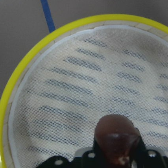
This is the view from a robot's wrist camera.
gap between jaw tips and the tray at (6, 105)? Give it in cm.

approximately 10.1 cm

Report the depth value at the bun at (116, 134). Give it in cm.

approximately 12.7 cm

Up or down, going by the wrist camera, to point the end effector at the bun at (116, 134)?

up

